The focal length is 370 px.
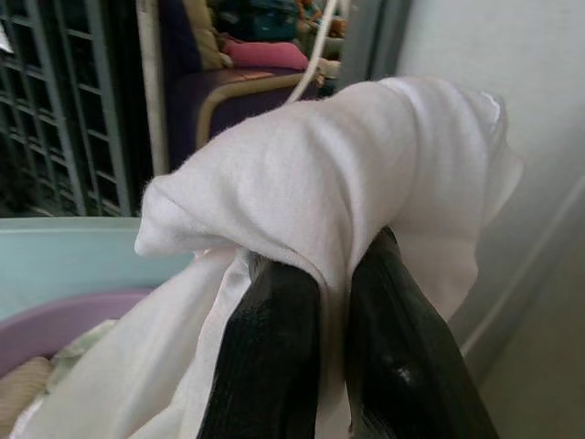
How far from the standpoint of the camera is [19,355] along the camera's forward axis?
34.3 centimetres

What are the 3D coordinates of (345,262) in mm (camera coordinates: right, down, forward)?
(10, 9, 69)

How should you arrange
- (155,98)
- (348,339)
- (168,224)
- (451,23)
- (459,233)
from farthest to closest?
(155,98), (451,23), (459,233), (168,224), (348,339)

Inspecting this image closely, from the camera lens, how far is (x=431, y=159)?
0.321 ft

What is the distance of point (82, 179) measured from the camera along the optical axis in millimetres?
1162

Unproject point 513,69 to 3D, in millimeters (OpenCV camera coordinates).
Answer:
(317, -206, 522)

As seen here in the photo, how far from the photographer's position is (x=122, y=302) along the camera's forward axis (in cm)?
37.5

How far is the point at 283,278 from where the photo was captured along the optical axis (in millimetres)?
65

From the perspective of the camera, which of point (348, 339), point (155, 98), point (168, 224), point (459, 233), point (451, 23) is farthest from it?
point (155, 98)

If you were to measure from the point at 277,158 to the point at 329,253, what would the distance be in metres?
0.021

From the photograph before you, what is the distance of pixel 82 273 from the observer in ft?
1.262

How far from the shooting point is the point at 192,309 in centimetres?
12.3

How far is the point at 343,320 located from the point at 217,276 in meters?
0.059

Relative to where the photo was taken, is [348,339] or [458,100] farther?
[458,100]

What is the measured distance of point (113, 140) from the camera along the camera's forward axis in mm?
1019

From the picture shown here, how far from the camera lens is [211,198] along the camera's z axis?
0.075 m

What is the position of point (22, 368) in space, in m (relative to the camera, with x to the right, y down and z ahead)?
(-0.244, 0.140, 0.338)

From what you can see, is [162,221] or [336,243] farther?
[162,221]

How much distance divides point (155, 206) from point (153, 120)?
1134 mm

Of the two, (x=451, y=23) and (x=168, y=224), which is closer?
(x=168, y=224)

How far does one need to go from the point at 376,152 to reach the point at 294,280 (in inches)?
1.35

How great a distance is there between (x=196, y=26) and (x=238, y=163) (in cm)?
144.4
